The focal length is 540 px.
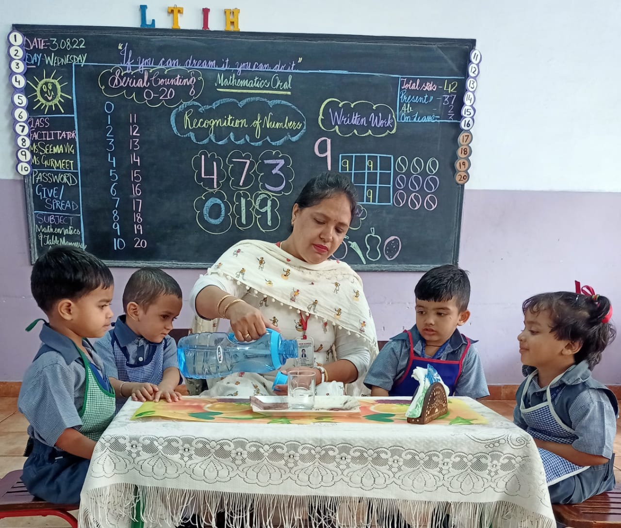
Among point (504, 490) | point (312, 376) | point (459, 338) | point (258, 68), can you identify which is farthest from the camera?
point (258, 68)

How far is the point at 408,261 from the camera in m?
3.69

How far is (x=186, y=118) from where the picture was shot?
350 cm

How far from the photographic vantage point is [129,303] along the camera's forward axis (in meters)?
1.81

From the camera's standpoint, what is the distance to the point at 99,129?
3.48 meters

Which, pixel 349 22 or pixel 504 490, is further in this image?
pixel 349 22

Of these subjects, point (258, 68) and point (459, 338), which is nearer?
point (459, 338)

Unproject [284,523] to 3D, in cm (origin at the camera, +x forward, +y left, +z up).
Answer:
(116, 6, -55)

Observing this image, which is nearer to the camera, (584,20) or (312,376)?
(312,376)

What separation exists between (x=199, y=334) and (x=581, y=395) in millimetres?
1193

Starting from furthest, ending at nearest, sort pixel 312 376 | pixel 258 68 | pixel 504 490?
pixel 258 68 → pixel 312 376 → pixel 504 490

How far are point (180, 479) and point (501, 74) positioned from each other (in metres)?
3.37

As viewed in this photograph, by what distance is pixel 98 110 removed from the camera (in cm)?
346

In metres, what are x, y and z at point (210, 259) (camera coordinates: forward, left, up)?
(3.62, 0.67, 0.03)

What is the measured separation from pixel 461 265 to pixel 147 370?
8.14 ft

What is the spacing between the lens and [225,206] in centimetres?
358

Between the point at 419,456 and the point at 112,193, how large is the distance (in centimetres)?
295

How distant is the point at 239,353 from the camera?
167 centimetres

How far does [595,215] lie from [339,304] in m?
2.61

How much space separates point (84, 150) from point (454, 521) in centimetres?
319

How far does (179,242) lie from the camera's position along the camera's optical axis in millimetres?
3570

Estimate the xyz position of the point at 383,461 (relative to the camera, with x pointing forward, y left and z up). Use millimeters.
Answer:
(1133, -152, -413)

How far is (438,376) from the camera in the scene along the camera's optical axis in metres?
1.44
